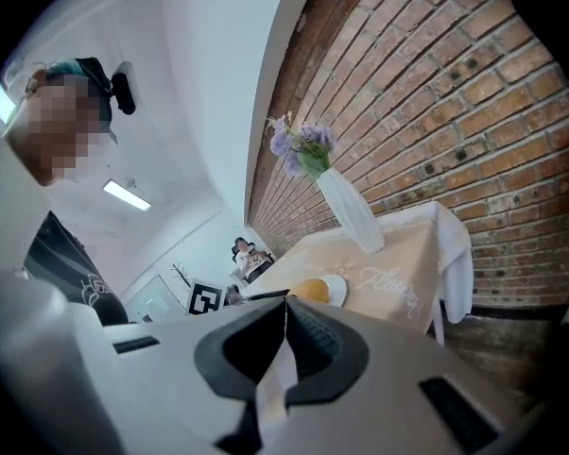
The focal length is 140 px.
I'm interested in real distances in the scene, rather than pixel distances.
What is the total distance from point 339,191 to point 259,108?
631mm

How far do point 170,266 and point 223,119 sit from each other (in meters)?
3.668

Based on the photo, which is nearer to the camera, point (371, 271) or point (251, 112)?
point (371, 271)

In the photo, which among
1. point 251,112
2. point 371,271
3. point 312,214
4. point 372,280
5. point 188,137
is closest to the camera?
point 372,280

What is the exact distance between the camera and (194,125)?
4.814ft

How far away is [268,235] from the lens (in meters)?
2.671

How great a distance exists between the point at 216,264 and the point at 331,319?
12.080 ft

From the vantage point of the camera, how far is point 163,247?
299.9cm

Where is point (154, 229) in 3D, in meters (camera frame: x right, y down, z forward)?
(-3.424, 0.057, 2.999)

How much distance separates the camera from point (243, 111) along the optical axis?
0.618 metres

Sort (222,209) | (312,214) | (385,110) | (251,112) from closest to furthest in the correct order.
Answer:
(385,110)
(251,112)
(312,214)
(222,209)

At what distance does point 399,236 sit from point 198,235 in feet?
12.685

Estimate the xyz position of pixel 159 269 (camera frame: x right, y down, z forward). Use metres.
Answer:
(-3.181, 1.064, 2.862)

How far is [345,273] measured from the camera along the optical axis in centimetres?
31.4

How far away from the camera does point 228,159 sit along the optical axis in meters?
1.265

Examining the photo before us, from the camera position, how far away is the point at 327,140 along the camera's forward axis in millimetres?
244

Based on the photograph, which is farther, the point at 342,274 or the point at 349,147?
the point at 349,147

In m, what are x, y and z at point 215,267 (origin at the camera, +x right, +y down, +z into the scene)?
(-1.693, 0.978, 3.209)

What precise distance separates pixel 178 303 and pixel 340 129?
4.322m

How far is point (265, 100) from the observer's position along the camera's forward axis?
54.2 centimetres

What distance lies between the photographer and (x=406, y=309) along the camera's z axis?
15.1 centimetres

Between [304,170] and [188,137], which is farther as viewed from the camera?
[188,137]

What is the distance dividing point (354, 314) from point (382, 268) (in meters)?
0.219
